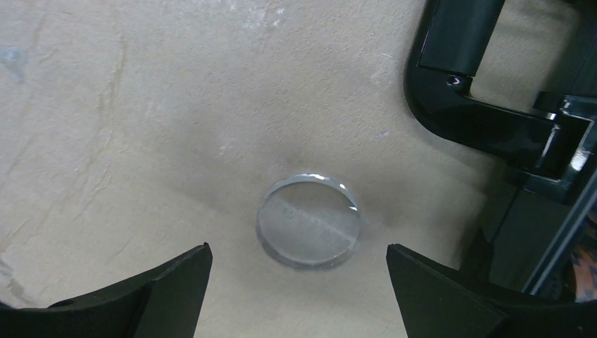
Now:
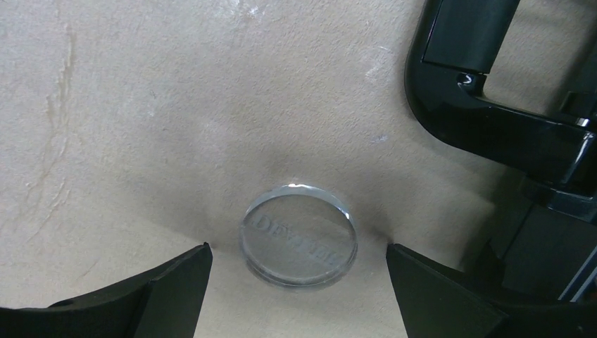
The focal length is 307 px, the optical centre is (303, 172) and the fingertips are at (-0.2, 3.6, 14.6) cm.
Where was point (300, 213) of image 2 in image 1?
[311, 199]
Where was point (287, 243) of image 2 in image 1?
[299, 227]
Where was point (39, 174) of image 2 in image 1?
[87, 161]
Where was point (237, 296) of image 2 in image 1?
[252, 278]
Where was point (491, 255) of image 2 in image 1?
[482, 240]
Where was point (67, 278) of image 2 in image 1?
[102, 256]
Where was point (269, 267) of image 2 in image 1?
[283, 249]
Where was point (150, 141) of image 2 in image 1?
[183, 133]
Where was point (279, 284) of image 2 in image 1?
[291, 266]
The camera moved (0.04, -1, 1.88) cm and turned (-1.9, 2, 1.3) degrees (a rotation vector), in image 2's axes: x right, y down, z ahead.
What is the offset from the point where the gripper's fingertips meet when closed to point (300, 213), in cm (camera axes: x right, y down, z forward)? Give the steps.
In image 1: (311, 199)
Lens distortion: small
Without the rotation = (311, 199) rotated by (1.9, -2, -1.3) degrees = (301, 189)
Parallax in y = 189 − 213 = -24 px
Pixels from centre = 189 − 172 = 17 px
Depth = (focal length × move down − pixels from centre × move ahead) ÷ parallax = (307 × (-1) − 17 × 1.88) ÷ (-24) = (-307 − 31.96) ÷ (-24) = -338.96 ÷ (-24) = 14.1 cm
Right of the camera = (x − centre x) × depth ÷ focal length = (300 − 303) × 14.1 ÷ 307 = -0.1 cm
Down from the camera = (y − centre y) × depth ÷ focal length = (213 − 172) × 14.1 ÷ 307 = 1.9 cm
From the fingertips = (right, down, depth) − fingertips = (-0.1, 1.9, 14.1) − (-0.2, 3.6, 14.6) = (0.1, -1.7, -0.5) cm
Between the fingers? maybe
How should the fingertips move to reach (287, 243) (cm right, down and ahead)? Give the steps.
In image 1: (299, 227)
Lens distortion: small
Without the rotation = (299, 227) rotated by (1.9, -2, -1.3) degrees = (289, 217)
Parallax in y = 217 − 243 = -26 px
Pixels from centre = 217 − 172 = 45 px
Depth = (focal length × move down − pixels from centre × move ahead) ÷ parallax = (307 × (-1) − 45 × 1.88) ÷ (-26) = (-307 − 84.6) ÷ (-26) = -391.6 ÷ (-26) = 15.1 cm
Right of the camera = (x − centre x) × depth ÷ focal length = (287 − 303) × 15.1 ÷ 307 = -0.8 cm
Down from the camera = (y − centre y) × depth ÷ focal length = (243 − 172) × 15.1 ÷ 307 = 3.5 cm
From the fingertips = (right, down, depth) − fingertips = (-0.8, 3.5, 15.1) − (-0.2, 3.6, 14.6) = (-0.6, -0.1, 0.5) cm
Between the fingers? yes
